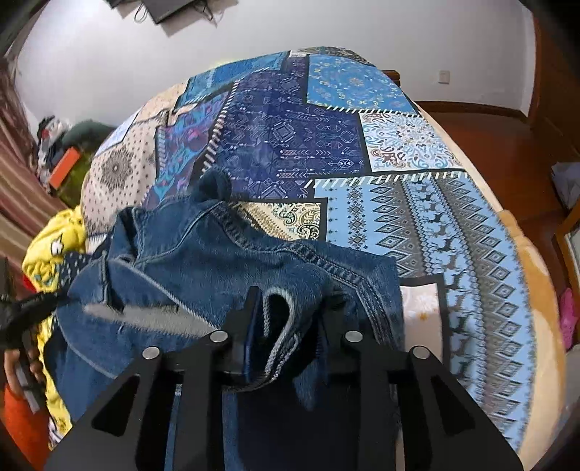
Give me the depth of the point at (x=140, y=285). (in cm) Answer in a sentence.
Along the camera's viewing axis, the point at (x=140, y=285) is 14.8 cm out.

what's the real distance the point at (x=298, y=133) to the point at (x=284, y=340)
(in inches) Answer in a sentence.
Going straight from the point at (x=298, y=133) to the point at (x=284, y=340) covers 10.8 in.

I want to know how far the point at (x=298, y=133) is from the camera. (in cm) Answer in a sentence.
Relative to the camera, the point at (x=298, y=133) sits at a depth of 28.4 cm.

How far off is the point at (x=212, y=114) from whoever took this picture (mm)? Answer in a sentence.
Looking through the camera, the point at (x=212, y=114) is about 308 mm away.

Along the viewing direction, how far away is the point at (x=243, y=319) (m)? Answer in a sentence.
Relative to the camera, the point at (x=243, y=319) sits at a depth of 0.085 m.

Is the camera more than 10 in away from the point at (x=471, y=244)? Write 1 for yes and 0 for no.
0

